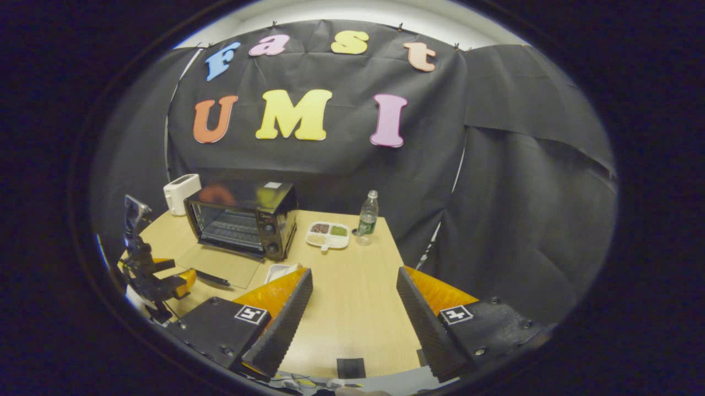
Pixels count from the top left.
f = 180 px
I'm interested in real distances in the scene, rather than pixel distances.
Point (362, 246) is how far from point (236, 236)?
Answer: 46.3 cm
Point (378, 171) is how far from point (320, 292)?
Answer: 64.4 cm
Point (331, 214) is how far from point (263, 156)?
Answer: 46.5 cm
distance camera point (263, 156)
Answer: 74.9 cm
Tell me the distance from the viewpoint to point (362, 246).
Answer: 63.3 cm
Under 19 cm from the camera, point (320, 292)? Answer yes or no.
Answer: No
